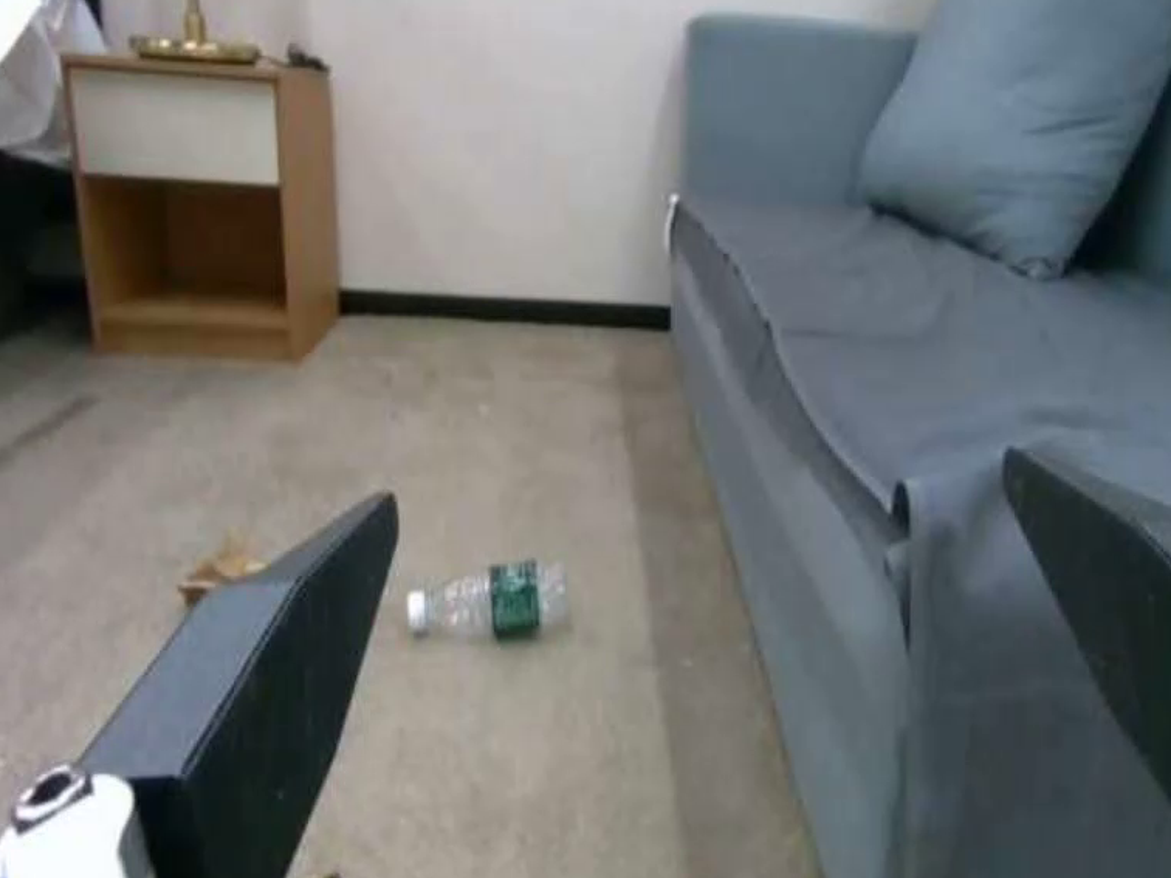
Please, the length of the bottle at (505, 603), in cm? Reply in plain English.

It comes to about 17.7 centimetres.

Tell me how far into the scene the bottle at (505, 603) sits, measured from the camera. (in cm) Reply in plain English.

About 85.8 centimetres from the camera.

